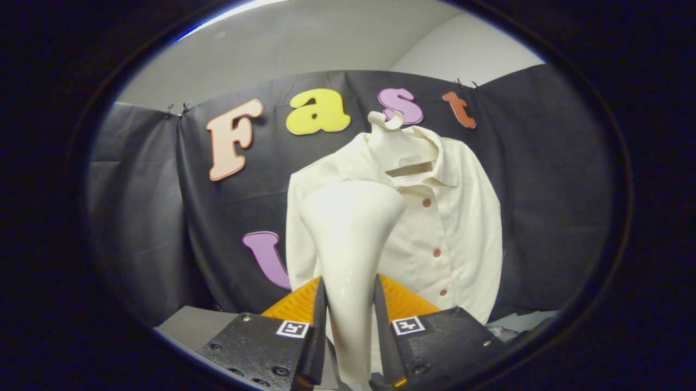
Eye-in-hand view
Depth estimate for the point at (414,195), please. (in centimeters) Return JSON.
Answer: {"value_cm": 25.3}
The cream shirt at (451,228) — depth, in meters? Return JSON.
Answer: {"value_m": 0.261}
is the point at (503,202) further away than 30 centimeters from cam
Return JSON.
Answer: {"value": true}
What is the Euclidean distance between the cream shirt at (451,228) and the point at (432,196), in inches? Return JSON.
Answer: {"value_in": 2.9}
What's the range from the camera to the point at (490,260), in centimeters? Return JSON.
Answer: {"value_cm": 27.0}
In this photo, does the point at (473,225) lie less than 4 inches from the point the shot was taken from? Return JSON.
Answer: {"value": false}
